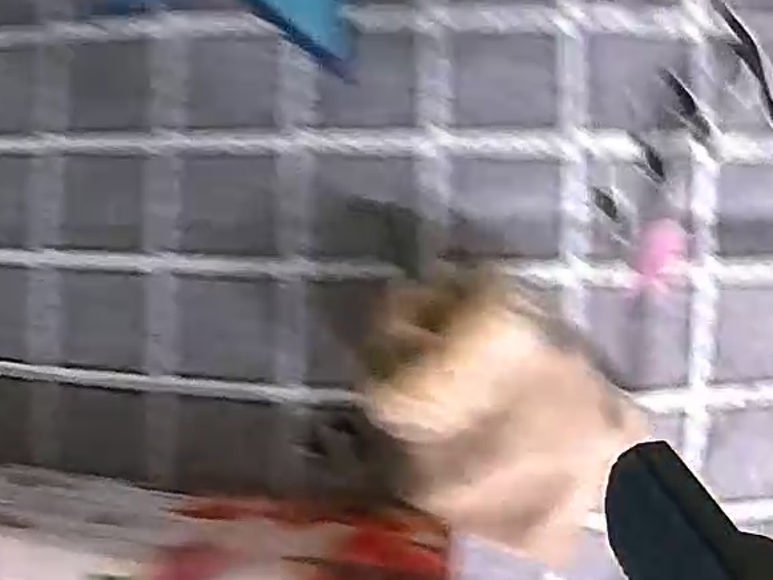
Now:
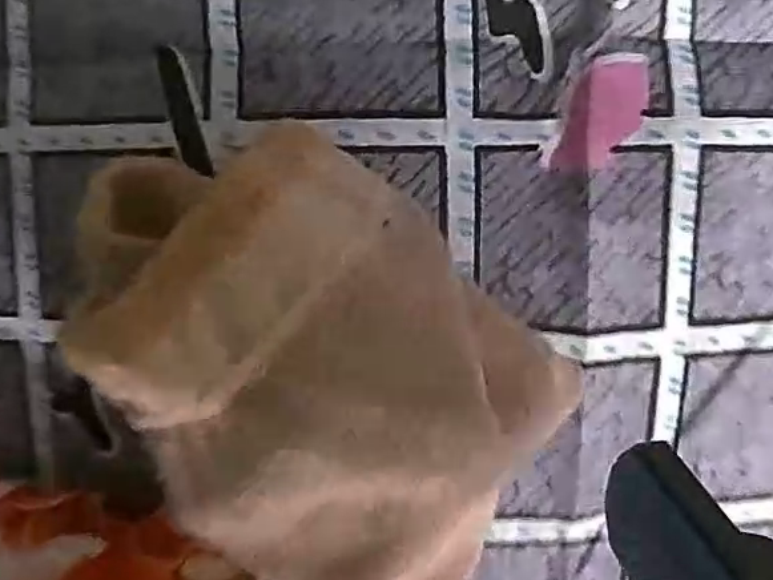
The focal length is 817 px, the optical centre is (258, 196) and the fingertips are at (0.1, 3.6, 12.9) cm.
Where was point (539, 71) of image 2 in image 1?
[620, 235]
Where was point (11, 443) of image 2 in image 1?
[253, 474]
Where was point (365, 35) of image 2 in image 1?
[516, 210]
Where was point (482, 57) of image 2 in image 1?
[586, 226]
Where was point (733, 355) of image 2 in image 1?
[738, 410]
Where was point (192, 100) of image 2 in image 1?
[410, 248]
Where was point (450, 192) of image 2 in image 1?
[566, 308]
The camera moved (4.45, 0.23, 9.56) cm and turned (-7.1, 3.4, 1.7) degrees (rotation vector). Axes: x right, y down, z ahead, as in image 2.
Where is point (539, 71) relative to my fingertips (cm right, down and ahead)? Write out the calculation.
Match in image 1: (620, 235)
Lens distortion: too large to triangulate
Estimated depth ≈ 14.3 cm
Right of the camera ≈ 5.2 cm
Down from the camera ≈ -2.3 cm
From the fingertips = (right, down, depth) − fingertips = (5.2, -2.3, 14.3) − (0.1, 3.6, 12.9) = (5.1, -5.9, 1.4) cm
Between the fingers? no
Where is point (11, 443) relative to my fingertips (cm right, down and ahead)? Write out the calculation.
Match in image 1: (253, 474)
Lens distortion: too large to triangulate
Estimated depth ≈ 18.5 cm
Right of the camera ≈ -6.0 cm
Down from the camera ≈ 6.0 cm
From the fingertips = (right, down, depth) − fingertips = (-6.0, 6.0, 18.5) − (0.1, 3.6, 12.9) = (-6.1, 2.4, 5.6) cm
Between the fingers? no
